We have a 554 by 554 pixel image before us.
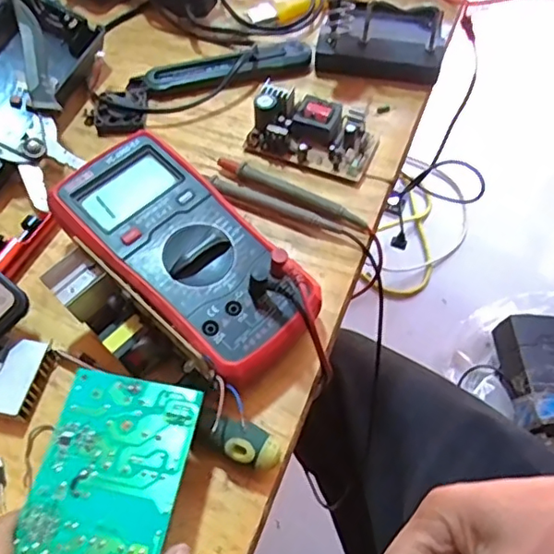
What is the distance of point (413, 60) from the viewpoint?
490 mm

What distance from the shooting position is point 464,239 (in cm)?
107.7

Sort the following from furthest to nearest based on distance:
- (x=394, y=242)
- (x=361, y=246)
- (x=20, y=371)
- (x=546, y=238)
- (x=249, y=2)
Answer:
(x=546, y=238)
(x=394, y=242)
(x=249, y=2)
(x=361, y=246)
(x=20, y=371)

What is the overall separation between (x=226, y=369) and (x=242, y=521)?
84 millimetres

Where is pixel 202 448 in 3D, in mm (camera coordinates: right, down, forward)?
(-44, 101, 337)

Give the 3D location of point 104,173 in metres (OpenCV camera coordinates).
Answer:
(-0.117, -0.070, 0.386)

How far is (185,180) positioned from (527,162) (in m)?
1.048

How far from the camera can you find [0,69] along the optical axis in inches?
18.70

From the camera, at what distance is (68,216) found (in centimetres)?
36.6

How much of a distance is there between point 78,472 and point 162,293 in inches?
4.37

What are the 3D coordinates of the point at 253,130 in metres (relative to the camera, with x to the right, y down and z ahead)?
(-0.019, -0.117, 0.456)

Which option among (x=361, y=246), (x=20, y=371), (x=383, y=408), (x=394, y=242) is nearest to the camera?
(x=20, y=371)

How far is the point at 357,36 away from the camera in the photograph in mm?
489

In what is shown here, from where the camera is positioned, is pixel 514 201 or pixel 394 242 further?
pixel 514 201

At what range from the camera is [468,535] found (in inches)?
12.29

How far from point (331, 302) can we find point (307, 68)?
0.241 m

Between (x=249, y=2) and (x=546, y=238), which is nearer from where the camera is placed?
(x=249, y=2)

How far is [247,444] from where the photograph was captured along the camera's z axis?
0.317 meters

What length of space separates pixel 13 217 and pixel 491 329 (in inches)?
31.07

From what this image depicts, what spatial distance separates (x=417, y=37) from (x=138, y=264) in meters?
0.328

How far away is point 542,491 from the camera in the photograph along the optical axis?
320 millimetres

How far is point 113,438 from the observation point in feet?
0.978

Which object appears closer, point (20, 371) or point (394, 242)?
point (20, 371)
